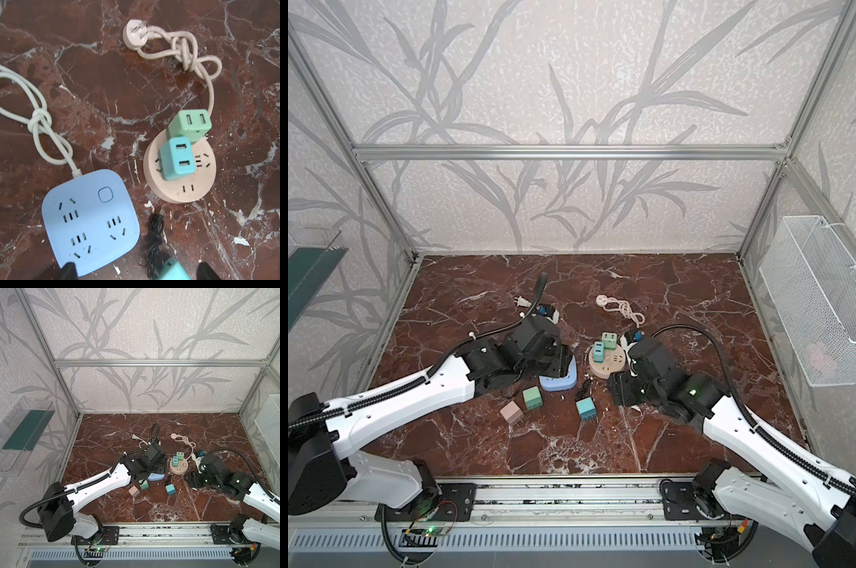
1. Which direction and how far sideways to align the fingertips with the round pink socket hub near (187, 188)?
Right 6.9 cm.
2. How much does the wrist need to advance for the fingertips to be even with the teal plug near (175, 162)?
About 12.5 cm.
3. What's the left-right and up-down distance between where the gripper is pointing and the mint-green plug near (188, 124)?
Right 6.2 cm, up 3.1 cm.
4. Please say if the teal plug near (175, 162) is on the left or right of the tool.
Right.
